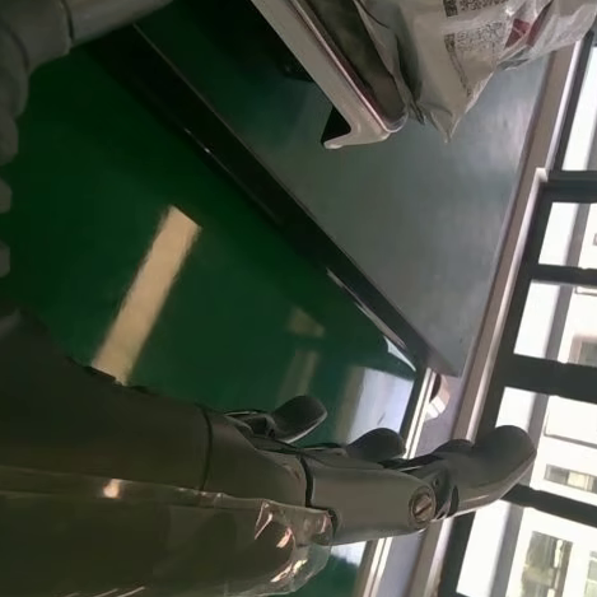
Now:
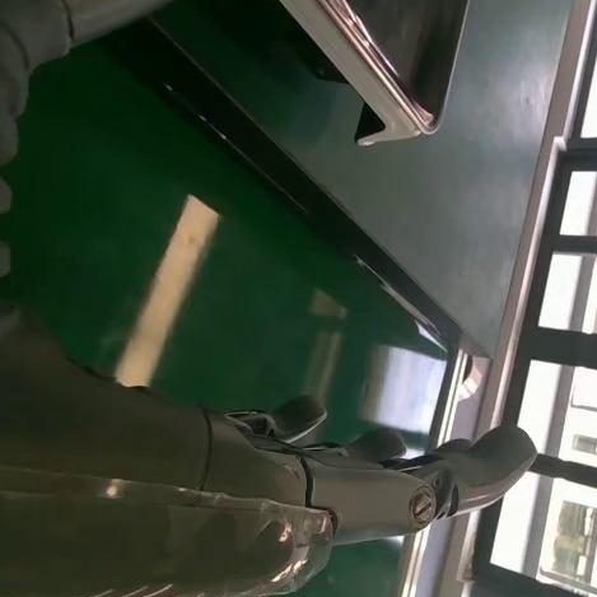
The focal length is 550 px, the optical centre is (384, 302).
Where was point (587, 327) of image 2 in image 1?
[562, 357]
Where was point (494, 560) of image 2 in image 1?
[460, 590]
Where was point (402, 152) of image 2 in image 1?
[373, 162]
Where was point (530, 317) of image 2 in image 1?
[505, 344]
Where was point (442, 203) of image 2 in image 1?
[414, 217]
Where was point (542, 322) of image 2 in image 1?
[518, 349]
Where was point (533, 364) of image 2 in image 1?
[507, 391]
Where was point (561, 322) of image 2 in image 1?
[537, 350]
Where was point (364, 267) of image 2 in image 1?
[331, 277]
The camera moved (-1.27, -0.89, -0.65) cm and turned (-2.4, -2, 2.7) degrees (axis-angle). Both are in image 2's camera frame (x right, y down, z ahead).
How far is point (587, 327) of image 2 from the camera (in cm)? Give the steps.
In image 1: (562, 357)
Lens distortion: small
Corrected for the turn = (562, 357) rotated by (2.4, 2, -2.7) degrees = (585, 325)
Shift in x = 585 - 587 = -2 px, too small to triangulate
Depth by eye ~ 327.4 cm
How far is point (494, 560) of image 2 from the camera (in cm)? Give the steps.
In image 1: (460, 590)
Lens distortion: small
Corrected for the turn = (460, 590) rotated by (2.4, 2, -2.7) degrees = (491, 559)
Shift in x = 491 - 494 = -3 px, too small to triangulate
Depth by eye ~ 299.5 cm
